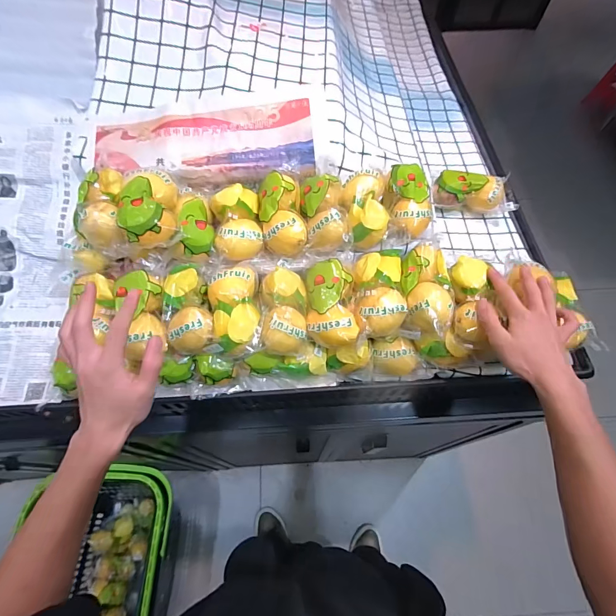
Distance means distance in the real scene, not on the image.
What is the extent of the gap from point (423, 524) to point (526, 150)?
2.125m

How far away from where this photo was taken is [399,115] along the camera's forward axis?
729 mm

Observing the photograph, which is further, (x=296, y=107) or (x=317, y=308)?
(x=296, y=107)

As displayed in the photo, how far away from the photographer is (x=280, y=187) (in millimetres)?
526

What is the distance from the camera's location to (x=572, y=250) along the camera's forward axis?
206.5 centimetres

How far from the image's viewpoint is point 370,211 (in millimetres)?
523

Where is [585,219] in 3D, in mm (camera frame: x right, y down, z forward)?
(1554, -496, 1995)

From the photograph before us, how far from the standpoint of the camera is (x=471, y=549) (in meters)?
1.223

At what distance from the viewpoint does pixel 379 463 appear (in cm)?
137.3

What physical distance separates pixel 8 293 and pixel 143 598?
0.761 meters

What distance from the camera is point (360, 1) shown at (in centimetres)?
93.8

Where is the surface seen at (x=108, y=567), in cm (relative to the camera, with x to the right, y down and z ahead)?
(-65.1, 84.6, 116.1)

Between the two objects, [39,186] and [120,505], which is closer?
[39,186]

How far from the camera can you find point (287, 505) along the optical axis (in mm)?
1320

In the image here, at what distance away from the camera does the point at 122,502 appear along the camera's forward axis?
1.271 meters

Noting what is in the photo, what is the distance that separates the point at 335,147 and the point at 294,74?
165 mm

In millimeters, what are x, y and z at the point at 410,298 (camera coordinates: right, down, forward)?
(145, -14, 505)

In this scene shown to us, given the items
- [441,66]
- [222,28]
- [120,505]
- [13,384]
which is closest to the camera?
[13,384]

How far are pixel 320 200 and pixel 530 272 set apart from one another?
313mm

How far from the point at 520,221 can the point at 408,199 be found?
315 mm

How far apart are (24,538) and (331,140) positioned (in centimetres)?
62.5

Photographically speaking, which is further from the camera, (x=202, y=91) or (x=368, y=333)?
(x=202, y=91)

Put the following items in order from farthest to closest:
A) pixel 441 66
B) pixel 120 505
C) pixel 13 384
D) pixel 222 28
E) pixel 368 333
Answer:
pixel 120 505 → pixel 441 66 → pixel 222 28 → pixel 13 384 → pixel 368 333
